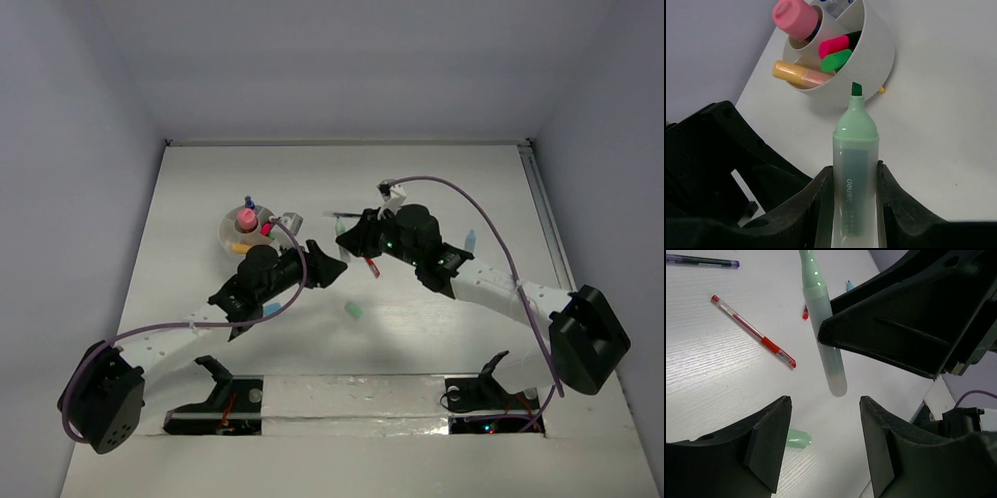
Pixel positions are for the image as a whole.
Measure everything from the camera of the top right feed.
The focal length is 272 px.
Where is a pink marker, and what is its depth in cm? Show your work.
Position in the image: (796, 15)
Endpoints: (784, 31), (806, 3)
Size in the image = sqrt((806 - 784)^2 + (31 - 3)^2) = 36 px
Physical size: about 3.9 cm
Distance from the camera = focal length * physical size / size in the image = 272 * 3.9 / 36 = 29.5 cm
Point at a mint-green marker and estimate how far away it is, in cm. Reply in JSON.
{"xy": [855, 131], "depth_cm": 13.0}
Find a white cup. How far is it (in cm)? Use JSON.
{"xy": [874, 46], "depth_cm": 32.2}
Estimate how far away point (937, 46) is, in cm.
35.0
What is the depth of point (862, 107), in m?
0.132
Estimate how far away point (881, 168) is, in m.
0.136
